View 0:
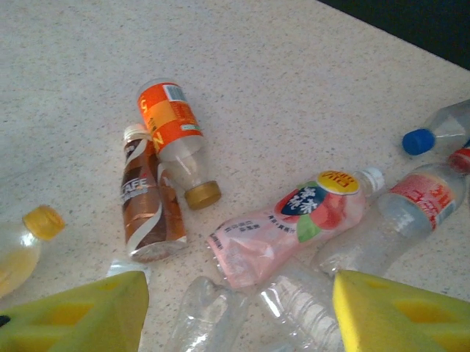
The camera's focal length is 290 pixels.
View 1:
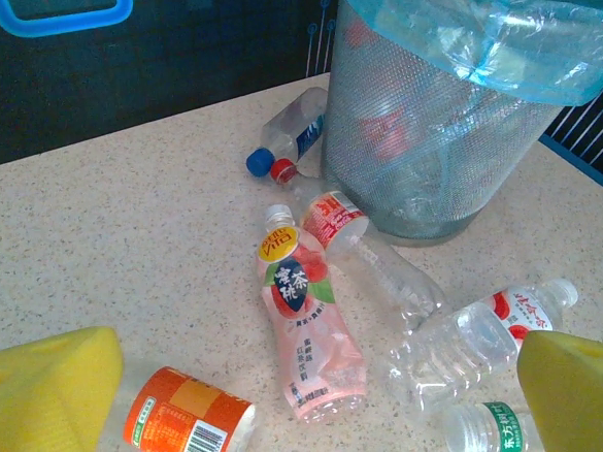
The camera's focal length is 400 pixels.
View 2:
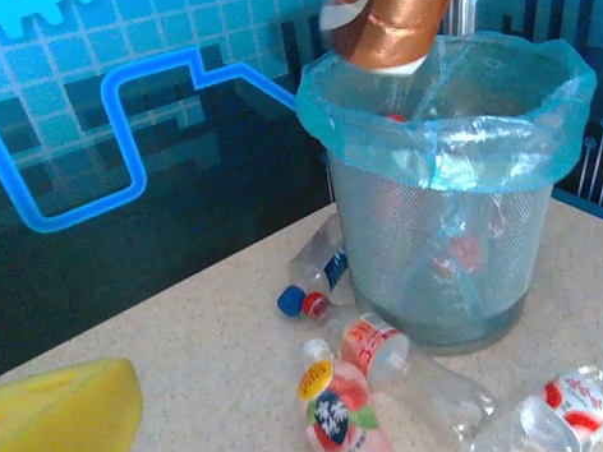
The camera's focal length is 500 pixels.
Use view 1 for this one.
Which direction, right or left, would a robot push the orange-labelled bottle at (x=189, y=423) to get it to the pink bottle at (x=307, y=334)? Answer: Right
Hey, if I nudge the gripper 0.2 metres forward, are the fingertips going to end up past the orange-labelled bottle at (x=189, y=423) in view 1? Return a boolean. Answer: True
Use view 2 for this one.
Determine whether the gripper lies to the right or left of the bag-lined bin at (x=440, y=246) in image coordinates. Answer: Left
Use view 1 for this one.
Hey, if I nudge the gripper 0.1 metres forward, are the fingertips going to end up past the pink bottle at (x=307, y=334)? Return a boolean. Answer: False
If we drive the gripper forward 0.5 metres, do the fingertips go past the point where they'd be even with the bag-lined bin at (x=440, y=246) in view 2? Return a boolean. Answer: True
